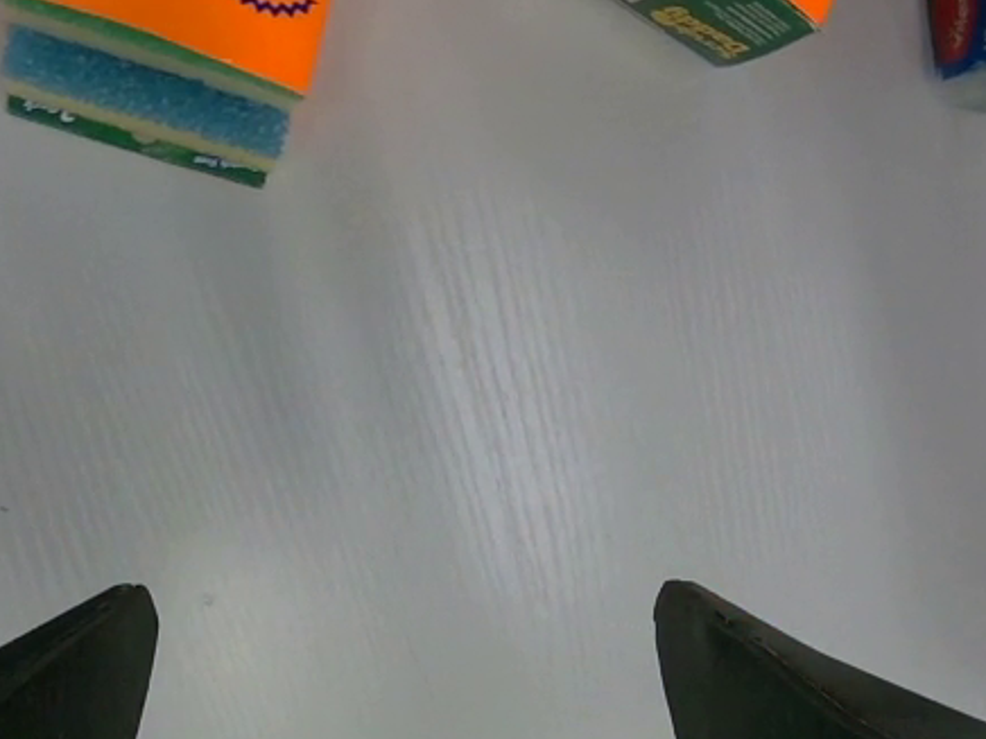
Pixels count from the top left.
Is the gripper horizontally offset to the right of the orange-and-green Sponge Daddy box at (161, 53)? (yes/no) Yes.
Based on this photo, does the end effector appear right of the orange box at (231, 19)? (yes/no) Yes.
